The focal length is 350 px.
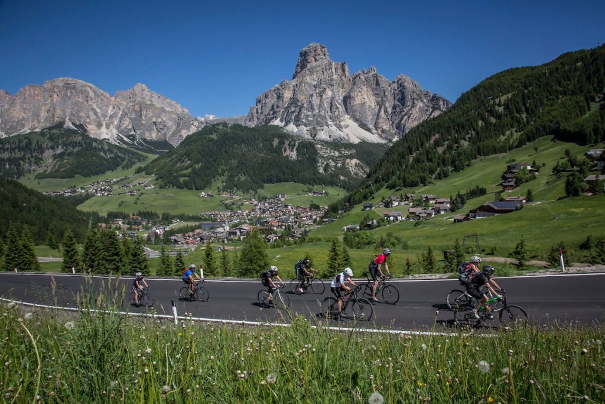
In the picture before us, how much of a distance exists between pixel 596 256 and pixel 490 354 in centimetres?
4013

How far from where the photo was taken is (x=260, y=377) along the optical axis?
360cm

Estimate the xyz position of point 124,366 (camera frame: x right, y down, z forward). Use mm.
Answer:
(-2016, 1859, 3916)

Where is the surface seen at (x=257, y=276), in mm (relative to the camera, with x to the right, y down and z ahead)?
(-4137, 6904, 32094)

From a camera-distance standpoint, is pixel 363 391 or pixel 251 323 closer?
pixel 363 391

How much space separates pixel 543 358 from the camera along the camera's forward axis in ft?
13.3

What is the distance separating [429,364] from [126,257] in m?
52.8

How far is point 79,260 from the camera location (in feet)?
180

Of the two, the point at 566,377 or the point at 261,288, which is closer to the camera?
the point at 566,377

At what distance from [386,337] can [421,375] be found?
1740mm

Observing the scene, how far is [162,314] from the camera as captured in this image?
18.8m

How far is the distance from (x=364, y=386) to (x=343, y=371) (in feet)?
0.98

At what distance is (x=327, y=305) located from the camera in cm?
1590

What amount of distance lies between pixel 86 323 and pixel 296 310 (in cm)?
1368

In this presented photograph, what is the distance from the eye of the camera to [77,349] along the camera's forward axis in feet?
12.6

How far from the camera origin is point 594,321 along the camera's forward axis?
12531mm

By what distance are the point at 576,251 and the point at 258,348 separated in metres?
56.7

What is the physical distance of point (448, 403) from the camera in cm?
329

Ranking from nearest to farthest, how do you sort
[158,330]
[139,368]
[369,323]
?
[139,368] → [158,330] → [369,323]

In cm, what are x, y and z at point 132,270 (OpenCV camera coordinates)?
(-2329, 936, 4728)

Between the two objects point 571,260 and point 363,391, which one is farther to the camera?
point 571,260

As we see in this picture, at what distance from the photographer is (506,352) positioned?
4395 millimetres

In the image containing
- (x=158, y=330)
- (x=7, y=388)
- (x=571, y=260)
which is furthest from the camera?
(x=571, y=260)
